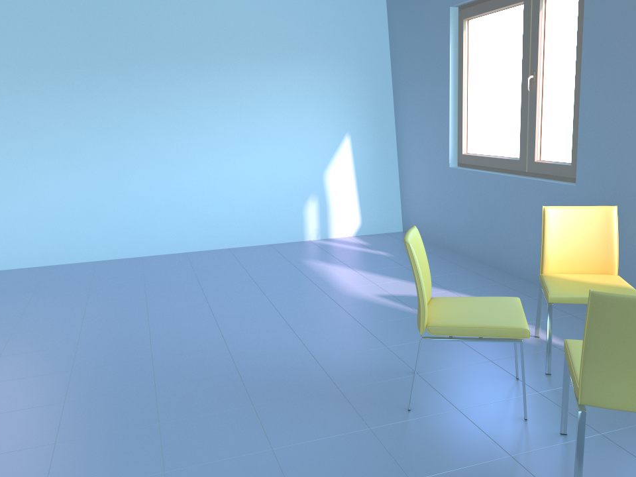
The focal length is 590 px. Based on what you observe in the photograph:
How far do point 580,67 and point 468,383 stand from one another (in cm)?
205

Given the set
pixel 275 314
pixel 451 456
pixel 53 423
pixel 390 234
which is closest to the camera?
pixel 451 456

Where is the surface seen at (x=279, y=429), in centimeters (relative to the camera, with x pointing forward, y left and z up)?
(231, 15, -75)

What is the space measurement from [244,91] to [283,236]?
139cm

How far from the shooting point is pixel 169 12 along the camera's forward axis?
5.12 m

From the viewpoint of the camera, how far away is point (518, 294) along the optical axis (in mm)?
3800

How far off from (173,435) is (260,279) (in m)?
2.17

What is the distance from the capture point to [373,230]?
5.81m

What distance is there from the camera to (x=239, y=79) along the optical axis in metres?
5.33

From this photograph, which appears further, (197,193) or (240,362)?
(197,193)

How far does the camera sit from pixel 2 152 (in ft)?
15.9

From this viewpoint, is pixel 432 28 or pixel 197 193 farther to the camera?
pixel 197 193

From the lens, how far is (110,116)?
16.5 ft

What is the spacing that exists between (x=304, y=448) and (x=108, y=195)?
11.9ft

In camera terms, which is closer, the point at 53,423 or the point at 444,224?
the point at 53,423

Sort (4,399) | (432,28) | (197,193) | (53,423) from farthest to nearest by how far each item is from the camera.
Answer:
(197,193) → (432,28) → (4,399) → (53,423)

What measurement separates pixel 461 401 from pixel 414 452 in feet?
1.43

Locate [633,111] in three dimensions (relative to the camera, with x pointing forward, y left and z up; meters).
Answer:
(3.06, -1.64, 0.66)

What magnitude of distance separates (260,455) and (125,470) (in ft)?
1.55

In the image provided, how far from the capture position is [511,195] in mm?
4131

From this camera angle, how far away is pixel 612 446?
210 centimetres

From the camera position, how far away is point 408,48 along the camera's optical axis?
537 centimetres

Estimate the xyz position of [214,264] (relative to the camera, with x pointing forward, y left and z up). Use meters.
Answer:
(4.90, 0.86, -0.22)
